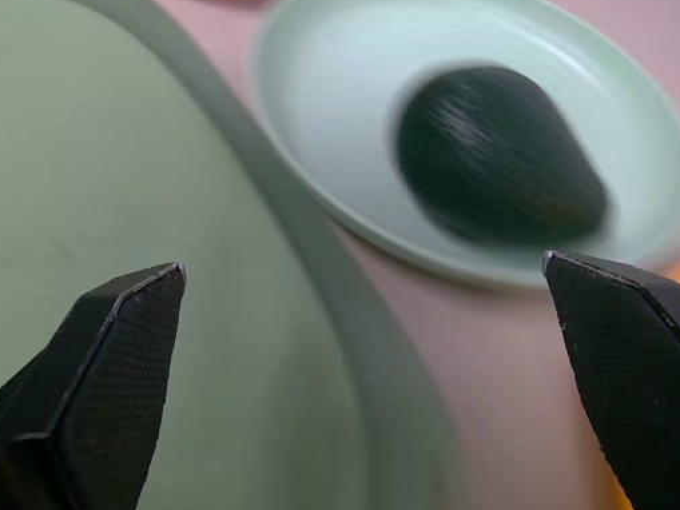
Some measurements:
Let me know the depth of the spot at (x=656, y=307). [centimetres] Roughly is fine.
7 centimetres.
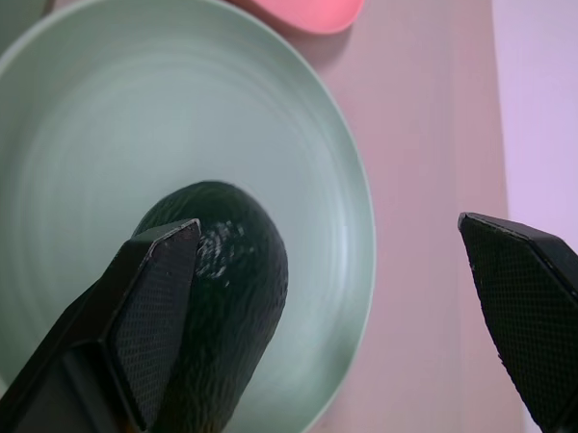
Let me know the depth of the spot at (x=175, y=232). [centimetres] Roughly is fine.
9 centimetres.
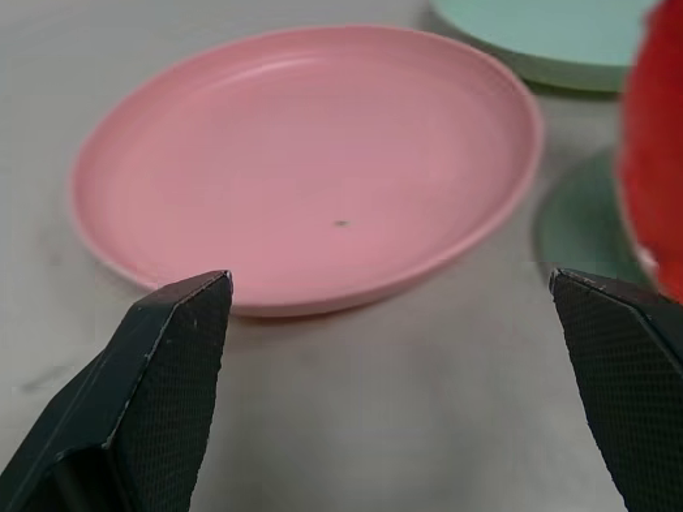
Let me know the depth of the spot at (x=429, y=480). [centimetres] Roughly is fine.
14 centimetres.
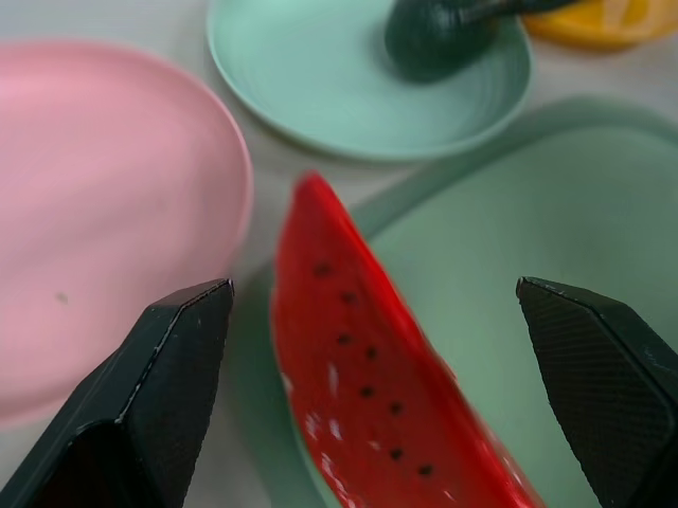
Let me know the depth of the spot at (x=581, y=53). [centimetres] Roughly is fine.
29 centimetres.
